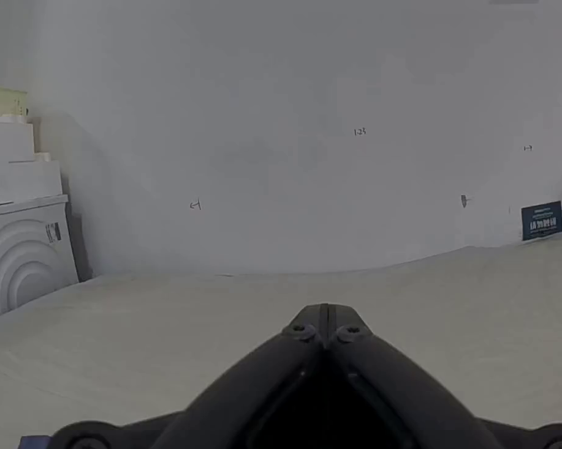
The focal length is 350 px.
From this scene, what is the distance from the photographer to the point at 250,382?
0.08 meters

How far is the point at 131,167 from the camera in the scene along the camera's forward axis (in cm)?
136.2

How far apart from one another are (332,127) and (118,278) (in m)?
0.98

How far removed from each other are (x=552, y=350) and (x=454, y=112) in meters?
0.87

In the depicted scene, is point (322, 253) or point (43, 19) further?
point (43, 19)

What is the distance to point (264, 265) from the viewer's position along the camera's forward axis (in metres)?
1.30

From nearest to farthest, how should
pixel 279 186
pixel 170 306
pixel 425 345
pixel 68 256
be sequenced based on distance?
pixel 425 345, pixel 170 306, pixel 279 186, pixel 68 256

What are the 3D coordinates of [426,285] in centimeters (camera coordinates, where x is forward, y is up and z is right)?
(88.0, -17.6, 38.4)

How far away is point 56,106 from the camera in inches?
55.76

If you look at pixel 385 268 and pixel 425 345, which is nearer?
pixel 425 345

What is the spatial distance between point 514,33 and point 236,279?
134.5cm

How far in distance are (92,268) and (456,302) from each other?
4.941 feet

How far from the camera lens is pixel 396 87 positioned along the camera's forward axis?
107.0cm

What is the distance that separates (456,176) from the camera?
108.4 cm

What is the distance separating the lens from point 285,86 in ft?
3.79

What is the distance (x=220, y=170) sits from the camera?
4.166ft

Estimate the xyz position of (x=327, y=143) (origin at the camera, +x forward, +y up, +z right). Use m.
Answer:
(1.163, 0.278, 0.159)

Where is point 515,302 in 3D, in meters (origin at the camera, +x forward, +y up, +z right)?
(0.652, -0.199, 0.509)

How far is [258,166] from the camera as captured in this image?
1.23 meters

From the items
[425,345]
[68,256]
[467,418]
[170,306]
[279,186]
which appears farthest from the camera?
[68,256]

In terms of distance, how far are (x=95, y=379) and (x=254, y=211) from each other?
0.81 meters

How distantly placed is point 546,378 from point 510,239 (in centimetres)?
82.1

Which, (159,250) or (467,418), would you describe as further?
(159,250)
